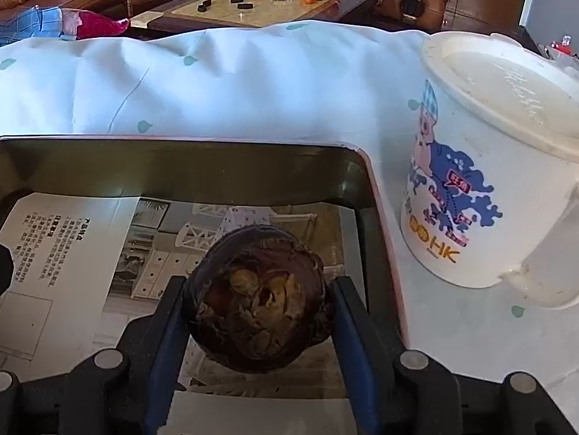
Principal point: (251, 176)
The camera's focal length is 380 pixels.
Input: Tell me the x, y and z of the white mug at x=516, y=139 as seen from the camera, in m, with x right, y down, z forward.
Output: 0.086, -0.016, 0.104
